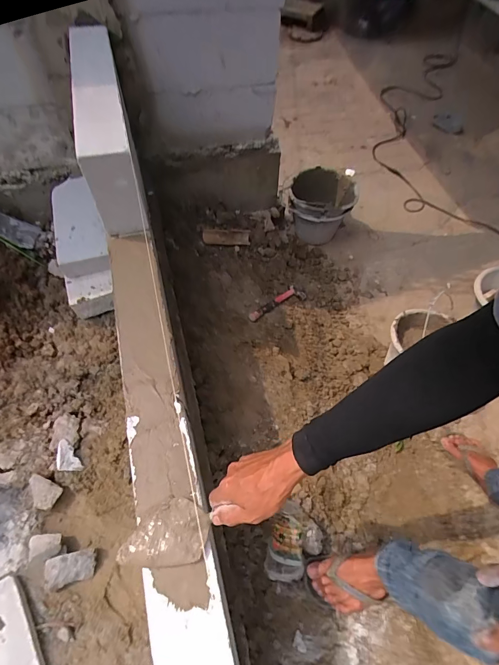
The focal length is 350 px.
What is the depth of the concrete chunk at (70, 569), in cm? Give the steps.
Edges: (44, 578), (96, 560)
Physical span ~ 10.8 cm
Span in pixels = sqrt((96 - 44)**2 + (578 - 560)**2) = 55 px
Depth = focal length * physical span / span in pixels = 350 * 10.8 / 55 = 68.7 cm
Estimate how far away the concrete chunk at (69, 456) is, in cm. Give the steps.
Edges: (65, 439), (65, 471)
Physical span ~ 7.4 cm
Span in pixels = 471 - 439 = 32 px
Depth = focal length * physical span / span in pixels = 350 * 7.4 / 32 = 80.9 cm
